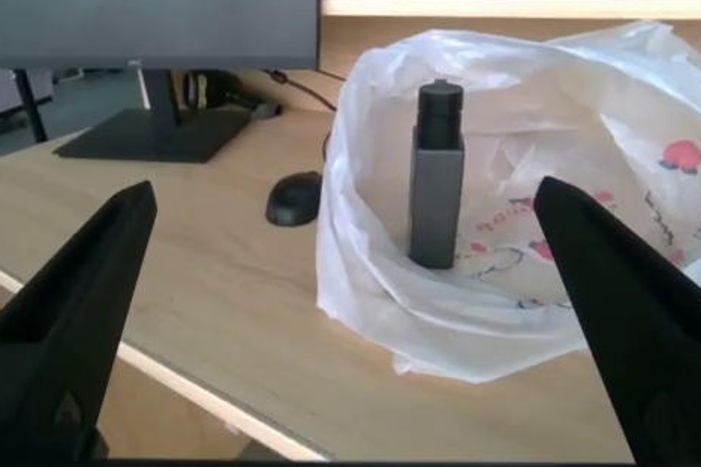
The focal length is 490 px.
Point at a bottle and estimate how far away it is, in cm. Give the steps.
Location: (436, 178)
Edges: (410, 172), (461, 176)
Size in pixels = sqrt((461 - 410)^2 + (176 - 172)^2) = 51 px
Actual size: about 3.5 cm
Depth = focal length * actual size / size in pixels = 490 * 3.5 / 51 = 33.6 cm
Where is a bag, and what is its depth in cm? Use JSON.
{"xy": [495, 315], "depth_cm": 31.2}
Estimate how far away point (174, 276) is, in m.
0.41
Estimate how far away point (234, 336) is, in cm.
34.2
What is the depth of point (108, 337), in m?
0.09
